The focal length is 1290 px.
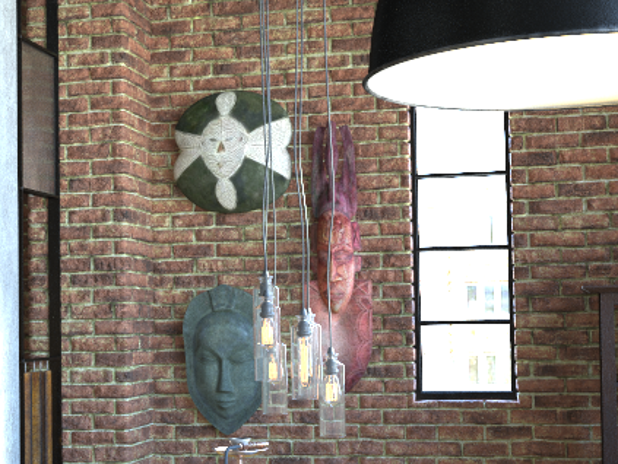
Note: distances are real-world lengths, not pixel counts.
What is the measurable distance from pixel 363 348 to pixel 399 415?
0.32m

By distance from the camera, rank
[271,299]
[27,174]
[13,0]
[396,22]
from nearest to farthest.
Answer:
1. [396,22]
2. [271,299]
3. [13,0]
4. [27,174]

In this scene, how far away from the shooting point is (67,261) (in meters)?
5.26

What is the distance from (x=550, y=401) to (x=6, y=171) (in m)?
2.39

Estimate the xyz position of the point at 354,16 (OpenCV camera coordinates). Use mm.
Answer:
(185, -910, 5484)

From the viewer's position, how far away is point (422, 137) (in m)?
5.53

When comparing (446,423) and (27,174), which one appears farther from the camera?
(446,423)

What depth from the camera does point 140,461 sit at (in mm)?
5326

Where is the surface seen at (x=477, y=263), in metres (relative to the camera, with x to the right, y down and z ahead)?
(0.70, 0.13, 5.45)

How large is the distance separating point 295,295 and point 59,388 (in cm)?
106

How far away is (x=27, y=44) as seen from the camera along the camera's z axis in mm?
5036

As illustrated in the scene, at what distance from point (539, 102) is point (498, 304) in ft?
11.7

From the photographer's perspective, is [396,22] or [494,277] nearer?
[396,22]

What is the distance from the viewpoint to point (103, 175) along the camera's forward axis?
5271mm

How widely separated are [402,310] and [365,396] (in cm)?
39

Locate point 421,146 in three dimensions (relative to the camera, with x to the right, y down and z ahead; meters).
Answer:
(0.47, -0.36, 5.53)

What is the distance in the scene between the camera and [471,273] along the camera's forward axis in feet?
17.9

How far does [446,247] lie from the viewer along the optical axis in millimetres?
5447

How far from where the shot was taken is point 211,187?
17.8ft

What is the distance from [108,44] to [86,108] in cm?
28

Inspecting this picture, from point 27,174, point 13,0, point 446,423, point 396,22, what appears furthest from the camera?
point 446,423

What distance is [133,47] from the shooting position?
5406 mm
